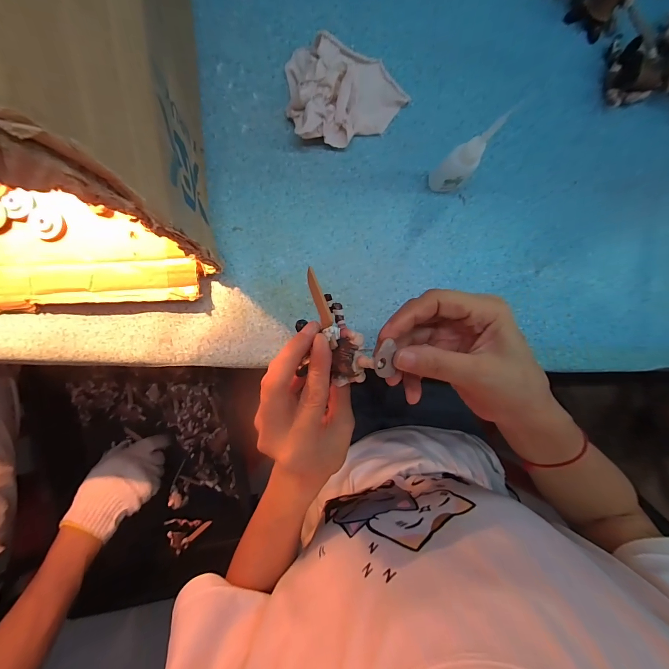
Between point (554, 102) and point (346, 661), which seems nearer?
point (346, 661)

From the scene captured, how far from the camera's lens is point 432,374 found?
19.0cm

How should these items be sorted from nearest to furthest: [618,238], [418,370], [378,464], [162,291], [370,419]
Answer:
[418,370] < [162,291] < [618,238] < [378,464] < [370,419]

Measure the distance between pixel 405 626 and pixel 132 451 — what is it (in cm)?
51.4

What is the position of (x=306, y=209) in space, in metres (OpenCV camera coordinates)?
(-0.027, -0.118, 0.306)

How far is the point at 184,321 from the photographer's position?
0.986 feet

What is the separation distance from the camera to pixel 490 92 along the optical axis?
317mm

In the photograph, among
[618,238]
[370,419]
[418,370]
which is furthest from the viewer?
[370,419]

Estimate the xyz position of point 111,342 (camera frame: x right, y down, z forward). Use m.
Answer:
(-0.205, 0.007, 0.297)

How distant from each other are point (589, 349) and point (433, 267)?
18.2 centimetres

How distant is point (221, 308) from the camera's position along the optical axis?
0.987 ft

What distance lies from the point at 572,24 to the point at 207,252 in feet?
1.371

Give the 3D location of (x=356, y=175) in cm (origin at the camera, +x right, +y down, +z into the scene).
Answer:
(2.1, -15.2, 30.9)

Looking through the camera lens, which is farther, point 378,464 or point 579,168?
point 378,464

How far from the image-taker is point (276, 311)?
0.308 meters

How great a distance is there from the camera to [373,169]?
30.9 cm

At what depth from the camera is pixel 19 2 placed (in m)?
0.092

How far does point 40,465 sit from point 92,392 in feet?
0.439

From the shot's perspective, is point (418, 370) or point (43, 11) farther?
point (418, 370)

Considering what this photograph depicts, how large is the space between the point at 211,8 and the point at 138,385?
1.743 ft

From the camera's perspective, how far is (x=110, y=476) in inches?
19.65

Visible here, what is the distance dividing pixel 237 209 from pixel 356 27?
0.205 meters

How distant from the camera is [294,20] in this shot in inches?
11.77
